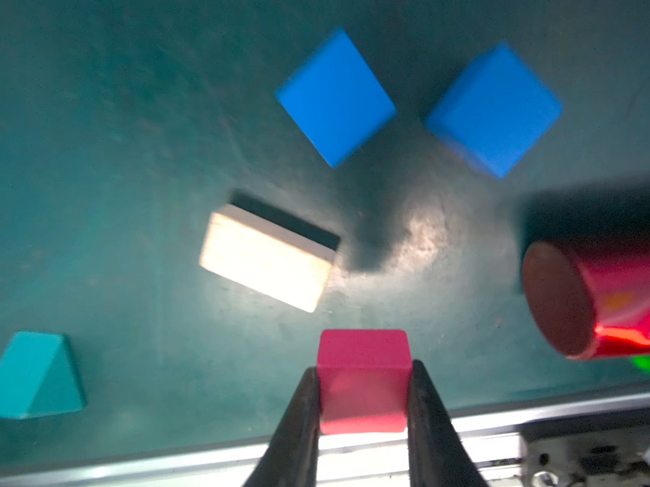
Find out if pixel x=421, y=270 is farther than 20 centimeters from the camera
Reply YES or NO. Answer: NO
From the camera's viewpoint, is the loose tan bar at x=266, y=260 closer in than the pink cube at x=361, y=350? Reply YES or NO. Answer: NO
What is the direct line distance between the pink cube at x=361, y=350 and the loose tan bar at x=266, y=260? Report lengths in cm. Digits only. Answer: 6
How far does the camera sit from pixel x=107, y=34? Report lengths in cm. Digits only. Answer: 12
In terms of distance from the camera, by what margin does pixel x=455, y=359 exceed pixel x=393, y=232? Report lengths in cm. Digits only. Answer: 2
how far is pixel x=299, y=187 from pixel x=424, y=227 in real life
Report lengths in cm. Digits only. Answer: 6
